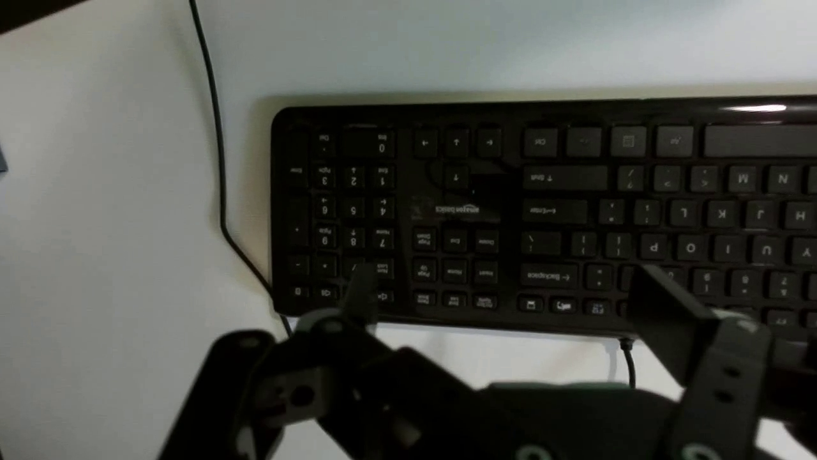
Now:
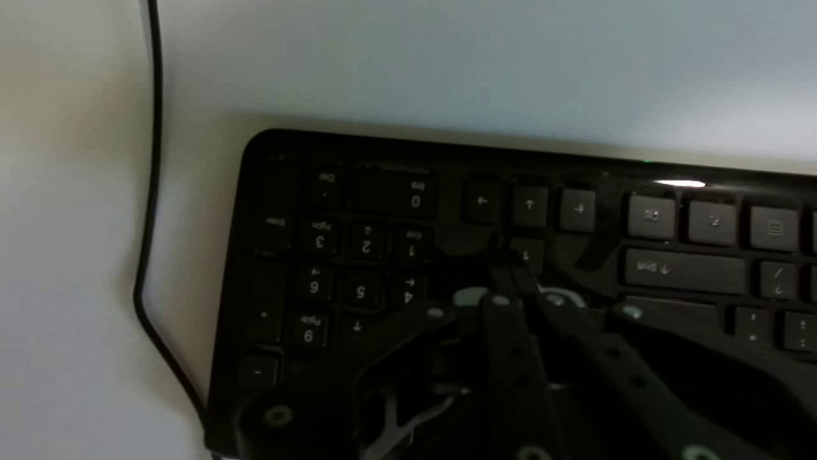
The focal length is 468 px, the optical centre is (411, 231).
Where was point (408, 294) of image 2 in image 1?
[383, 209]
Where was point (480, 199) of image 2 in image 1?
[423, 142]
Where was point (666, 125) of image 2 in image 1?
[559, 71]
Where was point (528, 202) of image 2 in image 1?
[456, 140]
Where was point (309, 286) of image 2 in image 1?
[322, 209]
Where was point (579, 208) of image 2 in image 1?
[490, 141]
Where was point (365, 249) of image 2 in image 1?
[353, 183]
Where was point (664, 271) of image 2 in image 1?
[549, 179]
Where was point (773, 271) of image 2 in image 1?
[627, 172]
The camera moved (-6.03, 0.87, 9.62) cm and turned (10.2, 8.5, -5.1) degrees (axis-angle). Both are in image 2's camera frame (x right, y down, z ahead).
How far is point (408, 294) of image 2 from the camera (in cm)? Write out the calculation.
Same point in image 1: (383, 209)
Lens distortion: small
Corrected for the turn = (383, 209) rotated by (-10.2, -8.5, 5.1) degrees = (310, 287)
Shift in x = 310 - 408 = -98 px
Pixels from centre = 310 - 411 = -101 px
Depth = (focal length * move right - pixels from centre * move ahead) / shift = (468 * (-6.03) - (-101) * 9.62) / (-98) = (-2822.04 - (-971.62)) / (-98) = -1850.42 / (-98) = 18.9 cm
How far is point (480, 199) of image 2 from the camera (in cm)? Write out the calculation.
Same point in image 1: (423, 142)
Lens distortion: small
Corrected for the turn = (423, 142) rotated by (-10.2, -8.5, 5.1) degrees = (358, 224)
Shift in x = 358 - 480 = -122 px
Pixels from centre = 358 - 411 = -53 px
Depth = (focal length * move right - pixels from centre * move ahead) / shift = (468 * (-6.03) - (-53) * 9.62) / (-122) = (-2822.04 - (-509.86)) / (-122) = -2312.18 / (-122) = 19.0 cm
